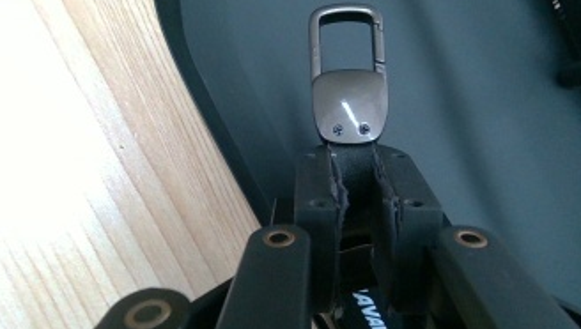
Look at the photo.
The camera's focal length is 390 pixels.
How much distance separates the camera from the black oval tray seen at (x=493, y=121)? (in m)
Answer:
approx. 0.161 m
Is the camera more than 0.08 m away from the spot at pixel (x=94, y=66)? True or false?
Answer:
true
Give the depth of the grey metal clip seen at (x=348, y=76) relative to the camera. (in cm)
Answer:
approx. 10.1 cm
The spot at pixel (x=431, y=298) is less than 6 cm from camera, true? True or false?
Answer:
false
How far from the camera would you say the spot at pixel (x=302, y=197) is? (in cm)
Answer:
approx. 8.1 cm
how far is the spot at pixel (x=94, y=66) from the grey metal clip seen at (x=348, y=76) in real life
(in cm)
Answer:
approx. 11.6 cm
